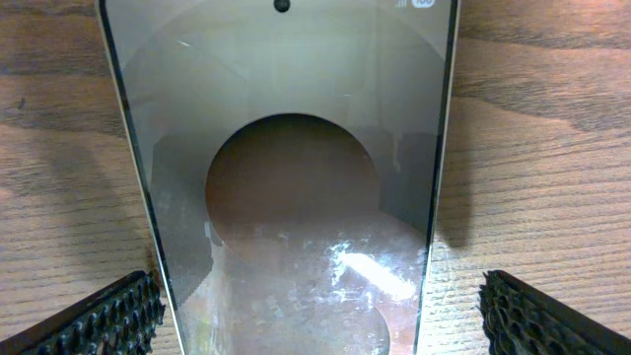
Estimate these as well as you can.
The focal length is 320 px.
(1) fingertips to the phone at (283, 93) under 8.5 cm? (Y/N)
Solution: Y
